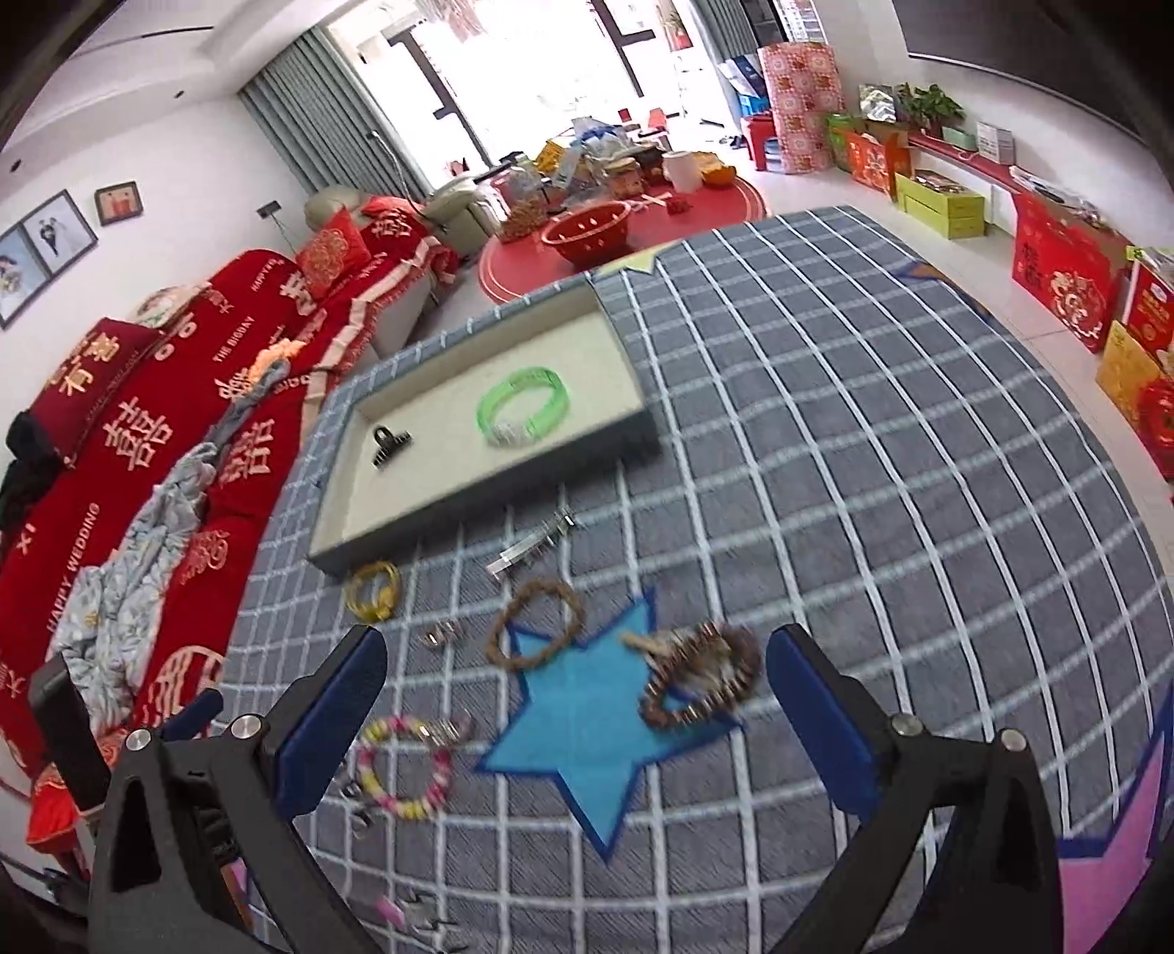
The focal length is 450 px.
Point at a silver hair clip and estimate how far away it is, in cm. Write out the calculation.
Position in the image: (552, 531)
Edges: (490, 574), (572, 517)
Apparent span = √((572 − 490)² + (574 − 517)²) = 100 px
Physical span ≈ 6.2 cm
Depth = focal length × physical span ÷ apparent span = 450 × 6.2 ÷ 100 = 27.9 cm
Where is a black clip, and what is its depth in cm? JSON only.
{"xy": [389, 442], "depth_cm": 39.1}
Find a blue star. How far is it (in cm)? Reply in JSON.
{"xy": [577, 730], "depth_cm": 20.0}
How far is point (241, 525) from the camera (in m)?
0.83
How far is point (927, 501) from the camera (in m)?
0.18
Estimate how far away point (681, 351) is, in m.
0.33
